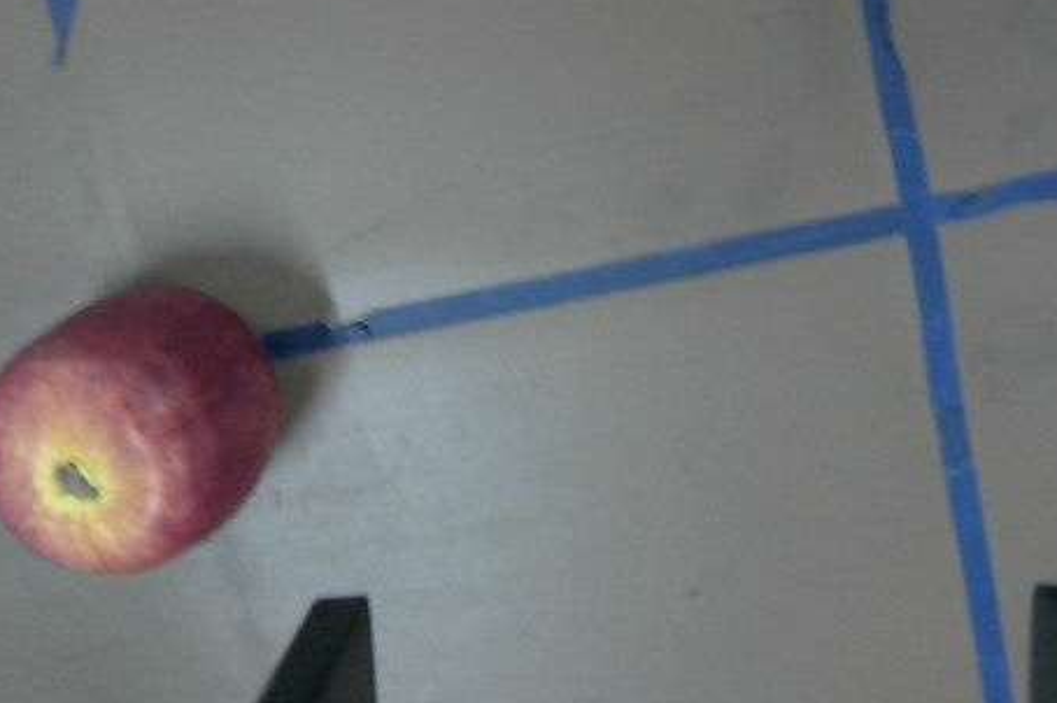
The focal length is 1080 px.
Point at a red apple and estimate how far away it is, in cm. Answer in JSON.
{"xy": [126, 431], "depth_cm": 28.6}
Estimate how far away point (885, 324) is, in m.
0.341
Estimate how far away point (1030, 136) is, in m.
0.331
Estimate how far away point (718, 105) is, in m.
0.330
